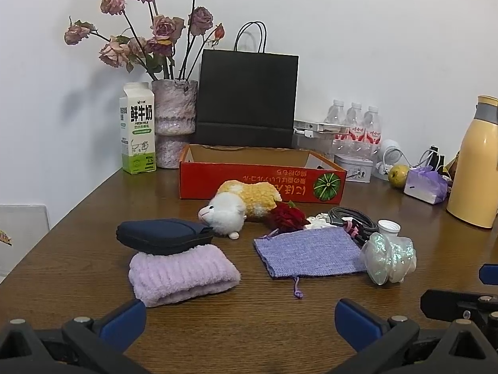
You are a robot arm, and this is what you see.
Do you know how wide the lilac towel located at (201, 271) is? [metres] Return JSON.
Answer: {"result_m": 0.045}
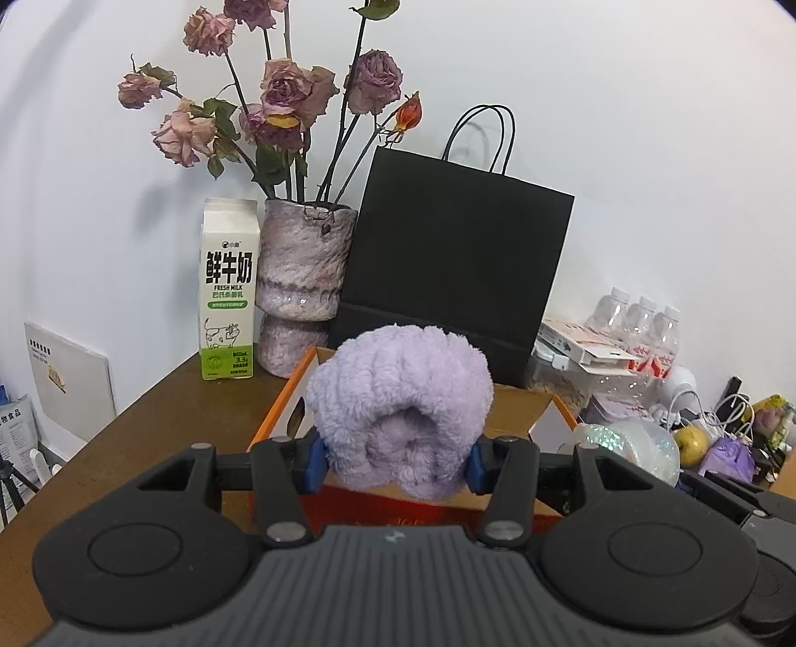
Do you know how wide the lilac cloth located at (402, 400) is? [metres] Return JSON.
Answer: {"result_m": 0.061}
